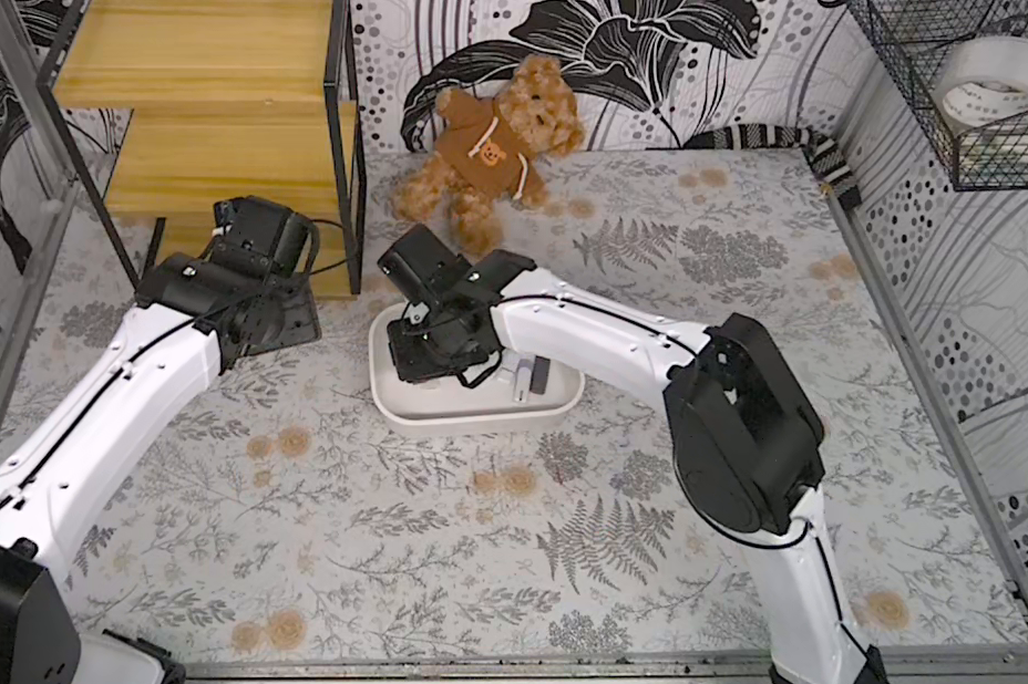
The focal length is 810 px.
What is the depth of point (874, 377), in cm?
99.5
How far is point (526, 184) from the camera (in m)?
1.150
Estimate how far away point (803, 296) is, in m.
1.076
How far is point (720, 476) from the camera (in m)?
0.539
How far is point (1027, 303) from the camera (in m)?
0.897
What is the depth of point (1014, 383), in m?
0.915
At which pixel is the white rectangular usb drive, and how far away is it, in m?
(533, 516), 0.885 m
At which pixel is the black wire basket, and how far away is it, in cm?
(980, 7), 91.7 cm
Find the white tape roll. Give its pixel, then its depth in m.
(988, 75), 0.729 m
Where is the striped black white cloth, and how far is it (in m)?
(825, 156), 1.231 m
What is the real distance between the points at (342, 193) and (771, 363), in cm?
49.5
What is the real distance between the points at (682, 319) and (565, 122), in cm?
31.1
